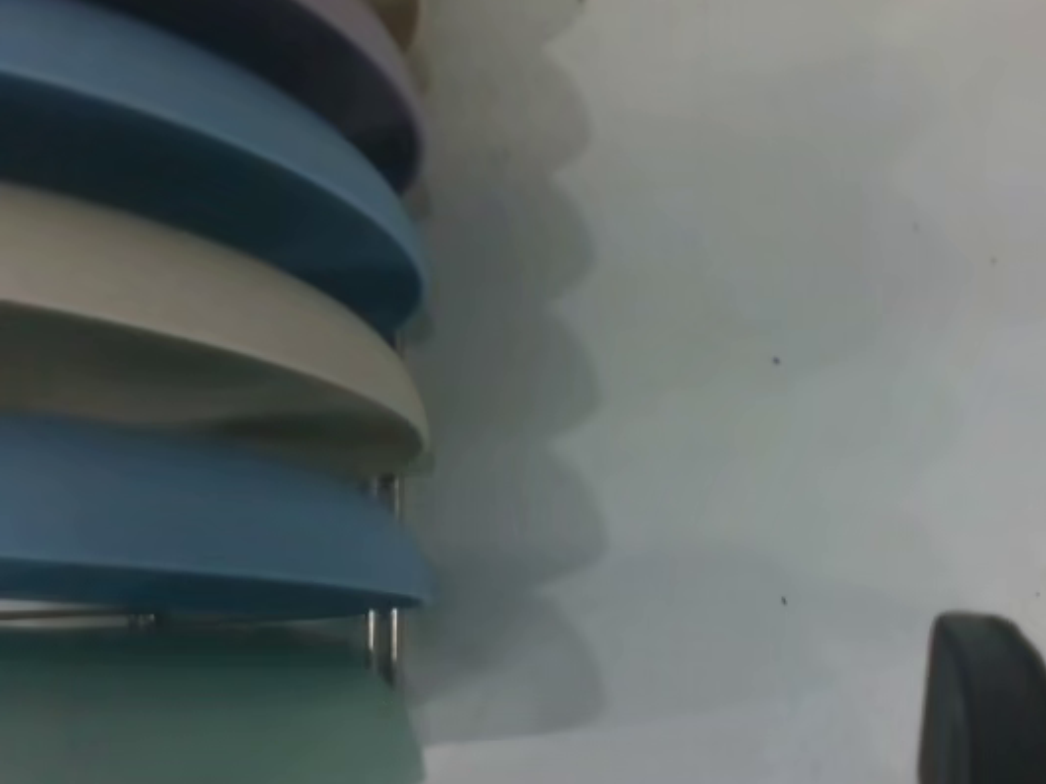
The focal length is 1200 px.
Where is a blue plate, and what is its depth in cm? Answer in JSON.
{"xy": [119, 516], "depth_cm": 19.4}
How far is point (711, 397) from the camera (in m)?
0.314
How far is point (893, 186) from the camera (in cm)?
30.4
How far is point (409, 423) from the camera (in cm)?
25.0
